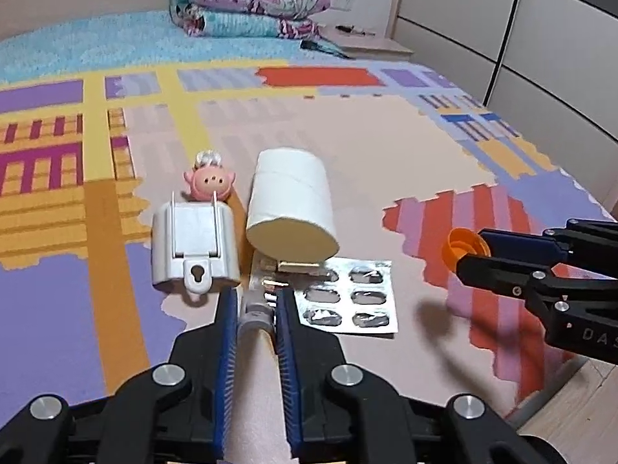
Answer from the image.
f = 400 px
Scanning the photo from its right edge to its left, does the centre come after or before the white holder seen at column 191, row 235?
before
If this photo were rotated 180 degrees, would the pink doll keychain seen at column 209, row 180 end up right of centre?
yes
